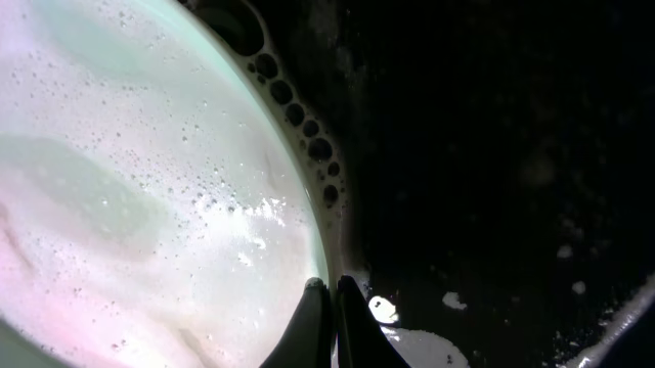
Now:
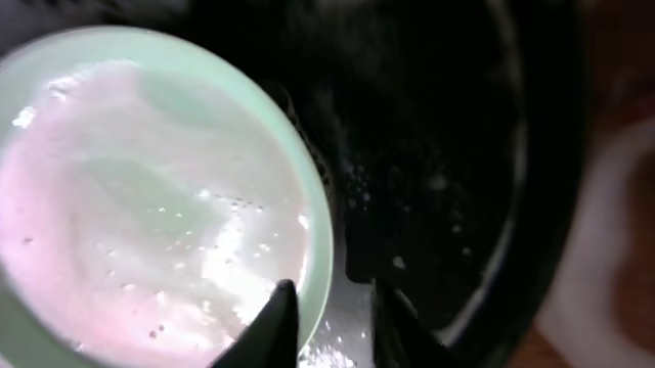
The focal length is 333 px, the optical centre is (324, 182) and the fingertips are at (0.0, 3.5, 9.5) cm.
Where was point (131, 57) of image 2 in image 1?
out of view
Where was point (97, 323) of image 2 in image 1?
[59, 328]
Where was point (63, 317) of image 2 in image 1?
[24, 317]
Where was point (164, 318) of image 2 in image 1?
[124, 332]
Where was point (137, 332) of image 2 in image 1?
[100, 343]
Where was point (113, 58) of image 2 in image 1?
out of view
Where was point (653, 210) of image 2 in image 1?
out of view
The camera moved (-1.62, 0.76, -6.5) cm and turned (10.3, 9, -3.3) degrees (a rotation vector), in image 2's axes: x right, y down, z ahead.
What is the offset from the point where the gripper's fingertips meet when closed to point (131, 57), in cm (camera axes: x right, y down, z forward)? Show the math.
Same point in image 1: out of view, so can't triangulate
Depth ≈ 14.4 cm
Right of the camera = (x - centre x) * depth / focal length = (131 - 324) * 14.4 / 333 = -8.3 cm
Down from the camera = (y - centre y) * depth / focal length = (57 - 182) * 14.4 / 333 = -5.4 cm
Offset = (right, down, depth) - fingertips = (-8.3, -5.4, 14.4) - (0.0, 3.5, 9.5) = (-8.3, -8.9, 4.9) cm
Between the fingers? no
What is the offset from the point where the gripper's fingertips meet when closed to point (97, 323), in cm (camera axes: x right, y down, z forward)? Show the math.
Same point in image 1: (59, 328)
Lens distortion: small
Corrected for the turn = (59, 328) rotated by (-10.3, -9, 3.3) degrees = (-92, 418)
Disparity in x = -92 - 97 = -189 px
Pixels from centre = -92 - 324 = -416 px
Depth = (focal length * move right - pixels from centre * move ahead) / disparity = (333 * (-1.62) - (-416) * (-6.5)) / (-189) = (-539.46 - 2704) / (-189) = -3243.46 / (-189) = 17.2 cm
Right of the camera ≈ -11.9 cm
Down from the camera ≈ 7.3 cm
Offset = (right, down, depth) - fingertips = (-11.9, 7.3, 17.2) - (0.0, 3.5, 9.5) = (-11.9, 3.8, 7.7) cm
Between the fingers? no
